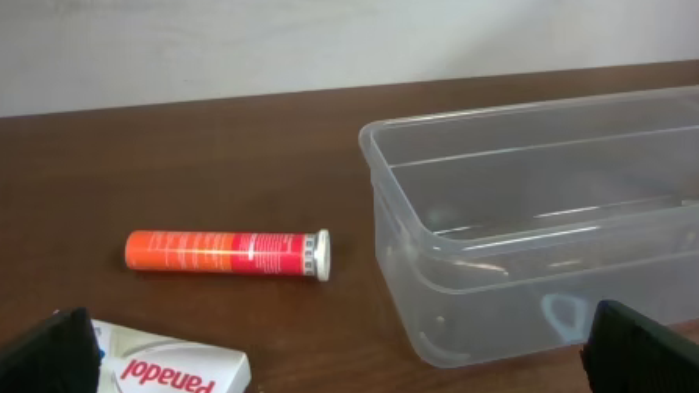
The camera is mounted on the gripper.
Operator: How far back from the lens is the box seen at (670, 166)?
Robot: 411mm
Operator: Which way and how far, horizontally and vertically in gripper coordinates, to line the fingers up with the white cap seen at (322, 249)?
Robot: 16mm to the left / 133mm down
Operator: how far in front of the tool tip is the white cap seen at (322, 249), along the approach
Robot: 202mm
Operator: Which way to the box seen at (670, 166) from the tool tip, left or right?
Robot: right
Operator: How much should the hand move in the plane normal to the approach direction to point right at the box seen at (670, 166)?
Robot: 263mm to the right / 119mm down
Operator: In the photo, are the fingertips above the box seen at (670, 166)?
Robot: no
